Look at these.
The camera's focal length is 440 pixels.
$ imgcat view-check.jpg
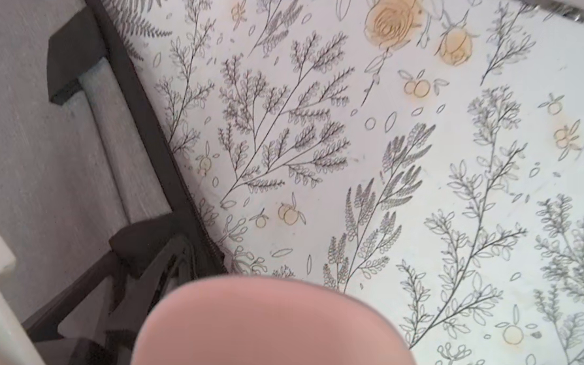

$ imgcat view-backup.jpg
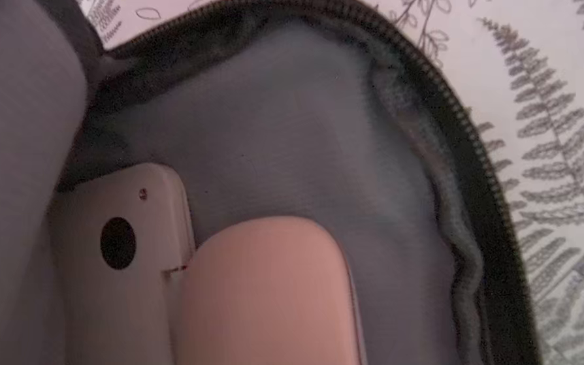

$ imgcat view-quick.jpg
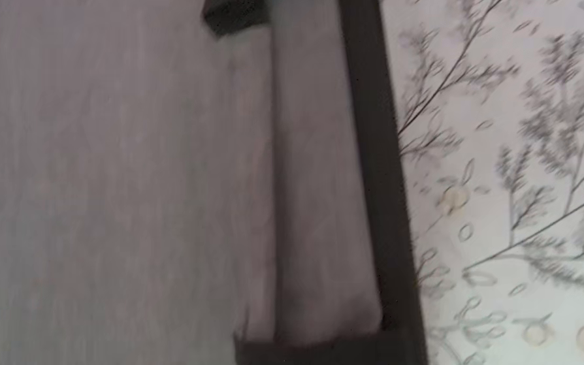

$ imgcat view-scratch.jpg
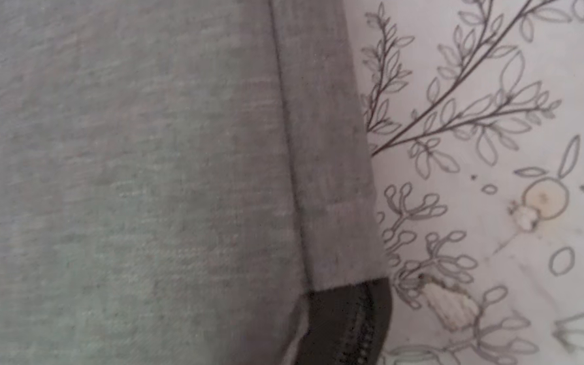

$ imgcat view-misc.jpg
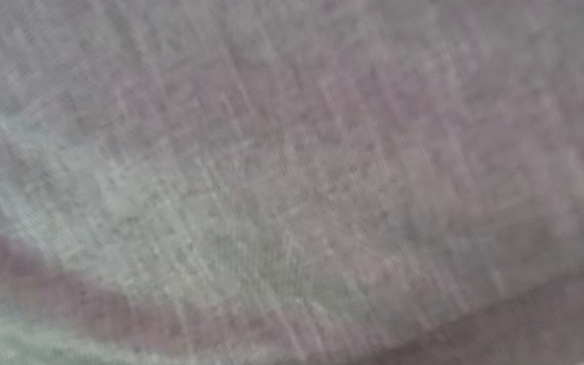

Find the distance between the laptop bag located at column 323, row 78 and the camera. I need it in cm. 5.6cm.
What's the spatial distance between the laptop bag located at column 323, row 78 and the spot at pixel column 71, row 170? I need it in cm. 3.6cm.
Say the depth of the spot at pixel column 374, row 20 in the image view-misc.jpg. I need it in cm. 5.6cm.
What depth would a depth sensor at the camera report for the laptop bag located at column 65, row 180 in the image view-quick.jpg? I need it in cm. 19.5cm.
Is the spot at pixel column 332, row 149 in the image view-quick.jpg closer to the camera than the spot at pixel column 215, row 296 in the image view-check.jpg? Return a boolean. False
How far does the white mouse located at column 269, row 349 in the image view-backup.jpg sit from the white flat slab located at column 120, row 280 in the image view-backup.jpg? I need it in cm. 5.7cm.
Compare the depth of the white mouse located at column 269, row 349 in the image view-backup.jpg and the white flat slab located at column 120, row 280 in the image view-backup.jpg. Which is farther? The white flat slab.
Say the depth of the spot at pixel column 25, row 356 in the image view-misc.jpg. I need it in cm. 6.0cm.
